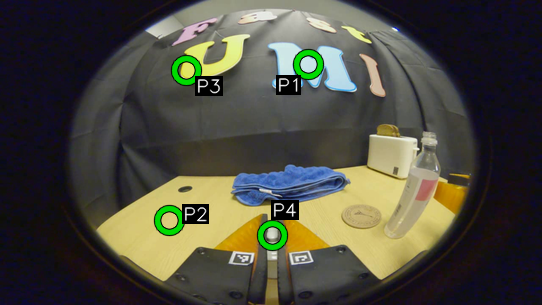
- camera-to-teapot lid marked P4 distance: 9.2 centimeters
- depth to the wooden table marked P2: 22.5 centimeters
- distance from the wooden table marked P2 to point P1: 79.5 centimeters
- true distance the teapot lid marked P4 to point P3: 75.0 centimeters
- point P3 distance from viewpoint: 42.3 centimeters
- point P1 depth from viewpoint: 44.9 centimeters
